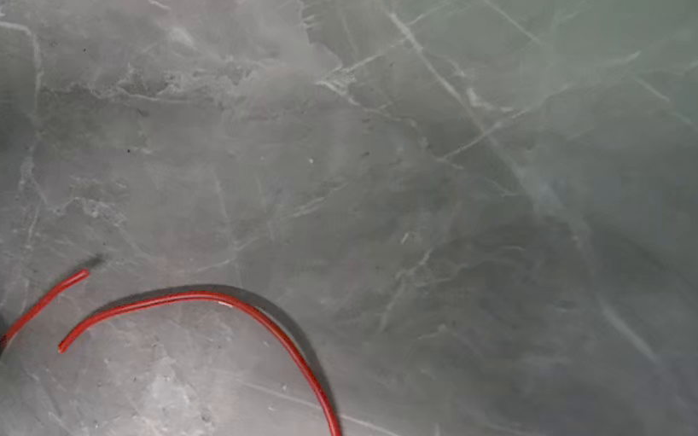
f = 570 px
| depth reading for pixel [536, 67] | 20.1cm |
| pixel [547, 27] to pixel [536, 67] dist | 1.1cm |
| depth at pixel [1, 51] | 21.9cm |
